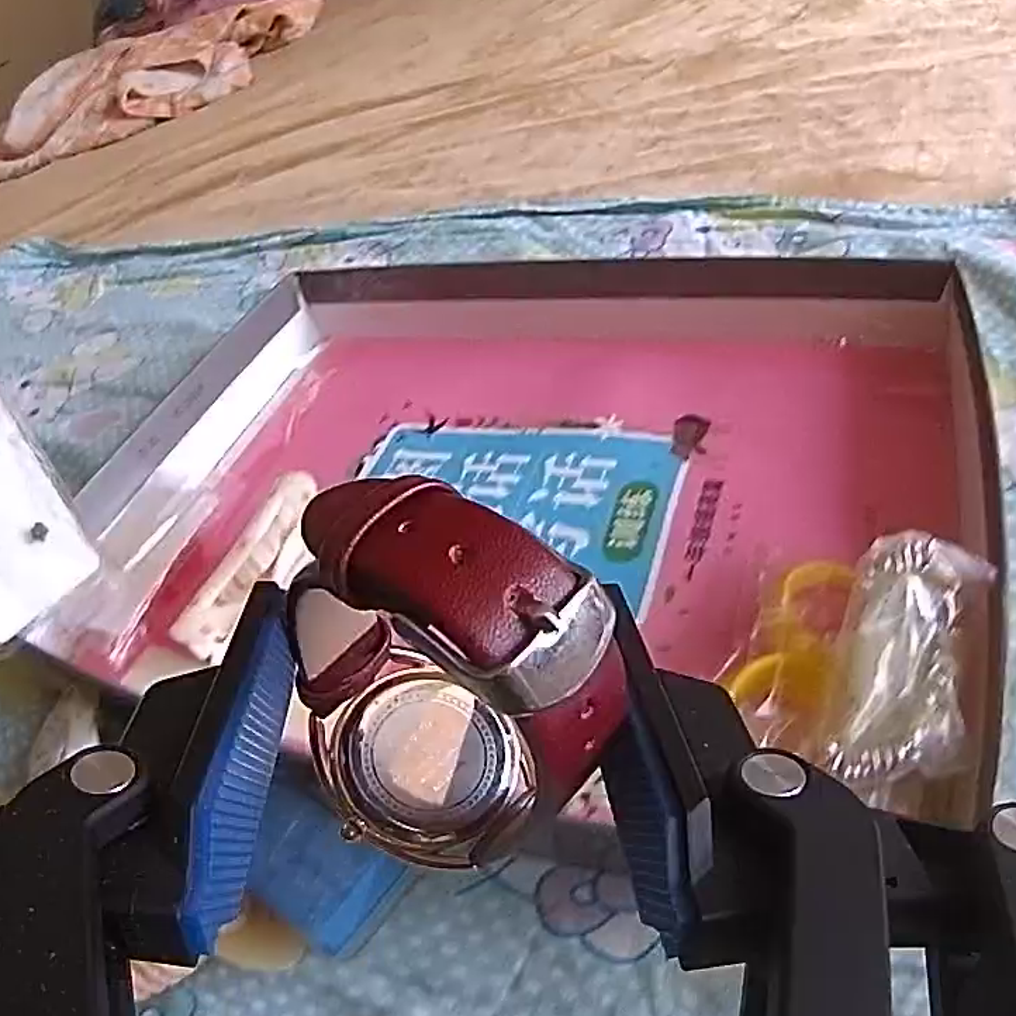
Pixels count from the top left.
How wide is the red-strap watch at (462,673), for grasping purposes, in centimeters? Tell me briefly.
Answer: The red-strap watch at (462,673) has a width of 3.9 cm.
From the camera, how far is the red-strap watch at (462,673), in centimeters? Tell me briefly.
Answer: From where the picture was taken, the red-strap watch at (462,673) is about 9.6 cm away.
